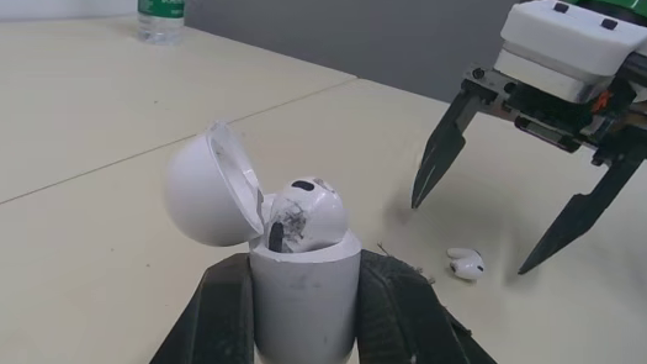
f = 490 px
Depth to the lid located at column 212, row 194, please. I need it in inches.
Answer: Close to 3.2 in.
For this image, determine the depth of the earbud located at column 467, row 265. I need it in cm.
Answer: The depth is 28.1 cm.
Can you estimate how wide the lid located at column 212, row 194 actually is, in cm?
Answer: Around 1.7 cm, I'd say.
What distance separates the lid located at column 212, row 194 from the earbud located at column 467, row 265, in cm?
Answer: Looks like 23.7 cm.
